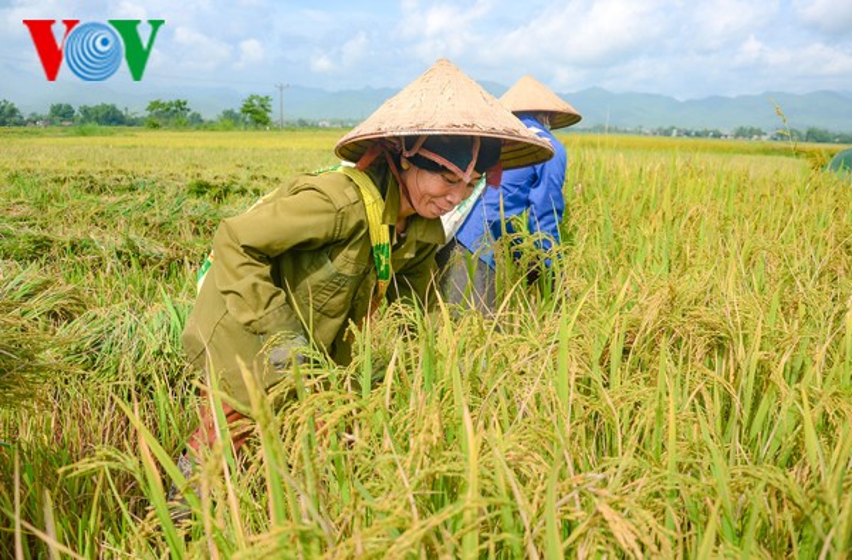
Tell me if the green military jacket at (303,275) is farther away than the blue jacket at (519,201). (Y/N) N.
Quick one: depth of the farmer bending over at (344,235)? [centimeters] 190.6 centimeters.
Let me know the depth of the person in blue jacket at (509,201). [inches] 117.4 inches.
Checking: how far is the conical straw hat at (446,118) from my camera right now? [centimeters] 184.0 centimeters.
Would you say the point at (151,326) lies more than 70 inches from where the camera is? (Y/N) Y.
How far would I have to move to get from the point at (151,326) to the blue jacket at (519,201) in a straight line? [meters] 1.227 meters.
